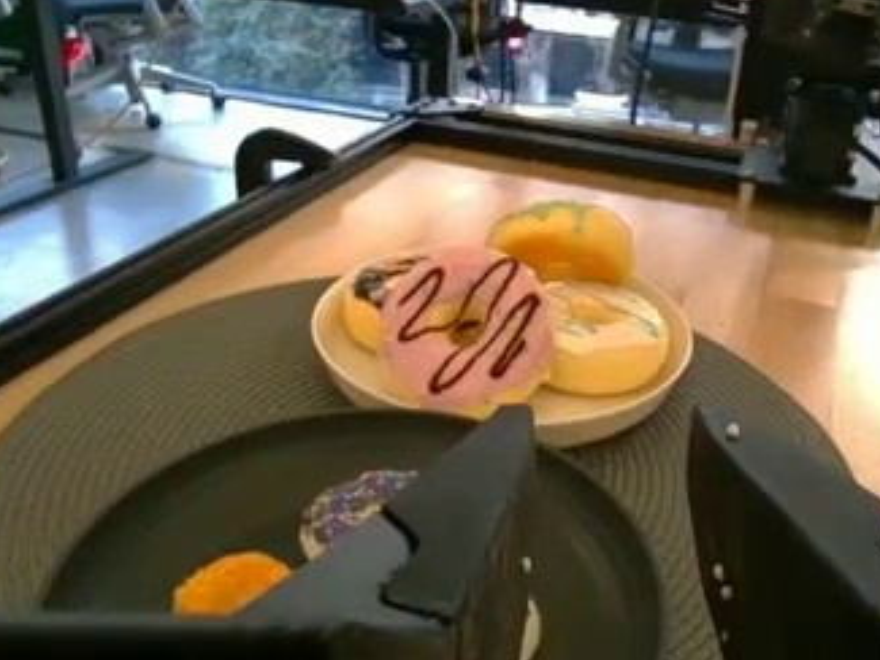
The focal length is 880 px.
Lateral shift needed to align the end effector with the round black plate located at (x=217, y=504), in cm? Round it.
13 cm to the left to line up with the round black plate located at (x=217, y=504).

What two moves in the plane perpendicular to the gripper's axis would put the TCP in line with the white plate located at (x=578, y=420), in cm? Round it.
The alignment correction needed for the white plate located at (x=578, y=420) in the tool frame is 1 cm to the right and 12 cm down.

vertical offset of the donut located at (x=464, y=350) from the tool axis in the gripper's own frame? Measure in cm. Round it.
The up/down move of the end effector in its own frame that lines it up with the donut located at (x=464, y=350) is 10 cm down.

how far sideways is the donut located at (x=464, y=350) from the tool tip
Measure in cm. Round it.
Around 4 cm to the left.

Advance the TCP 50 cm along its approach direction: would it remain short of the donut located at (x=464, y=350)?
No

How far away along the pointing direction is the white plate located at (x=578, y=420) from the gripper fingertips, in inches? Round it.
9 in more.

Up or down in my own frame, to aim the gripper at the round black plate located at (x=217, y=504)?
To aim directly at the round black plate located at (x=217, y=504), the end effector must shift, in its own frame, down.

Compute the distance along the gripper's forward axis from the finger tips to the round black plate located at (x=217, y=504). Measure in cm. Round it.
17 cm.

